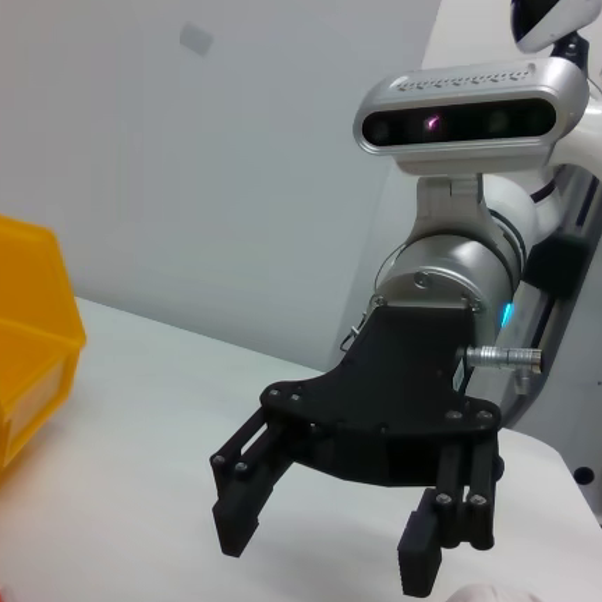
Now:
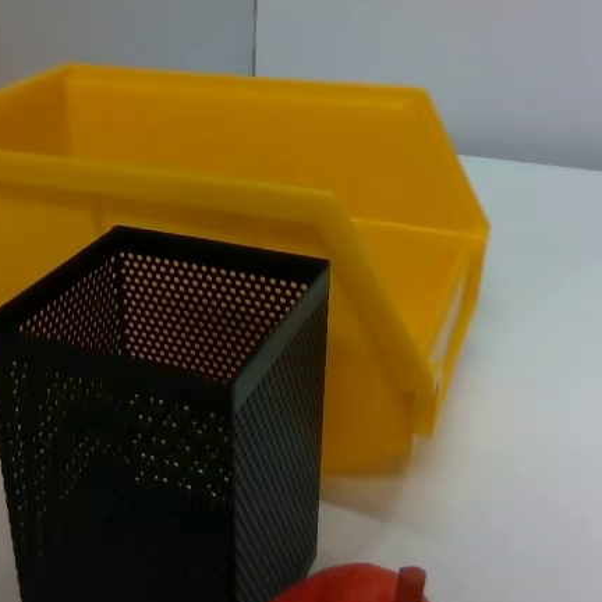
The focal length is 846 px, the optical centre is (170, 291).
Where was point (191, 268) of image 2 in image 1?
out of view
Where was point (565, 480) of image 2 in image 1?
[97, 518]
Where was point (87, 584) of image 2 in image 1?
out of view
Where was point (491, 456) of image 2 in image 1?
[51, 500]
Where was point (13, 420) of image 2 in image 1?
out of view
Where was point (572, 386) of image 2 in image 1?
[126, 465]
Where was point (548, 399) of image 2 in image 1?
[106, 470]
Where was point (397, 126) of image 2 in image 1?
[30, 253]
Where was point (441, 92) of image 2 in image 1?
[100, 255]
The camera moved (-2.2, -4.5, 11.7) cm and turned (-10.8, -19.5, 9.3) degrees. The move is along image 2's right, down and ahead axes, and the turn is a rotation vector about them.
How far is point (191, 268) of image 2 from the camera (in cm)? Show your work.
Same point in image 1: out of view, so can't triangulate
Depth by eye ≈ 26.2 cm
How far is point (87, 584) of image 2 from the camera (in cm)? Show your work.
Same point in image 1: out of view, so can't triangulate
Depth by eye ≈ 23.9 cm
